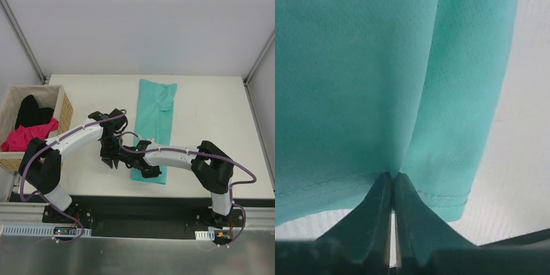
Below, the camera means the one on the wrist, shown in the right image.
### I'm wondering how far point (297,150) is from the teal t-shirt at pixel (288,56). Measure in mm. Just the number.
37

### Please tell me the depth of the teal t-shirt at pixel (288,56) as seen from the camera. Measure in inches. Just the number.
4.5

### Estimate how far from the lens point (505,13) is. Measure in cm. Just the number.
13.4

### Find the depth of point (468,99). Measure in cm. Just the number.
14.7

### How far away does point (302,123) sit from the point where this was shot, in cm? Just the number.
12.7

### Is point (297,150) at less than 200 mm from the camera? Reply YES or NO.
YES.

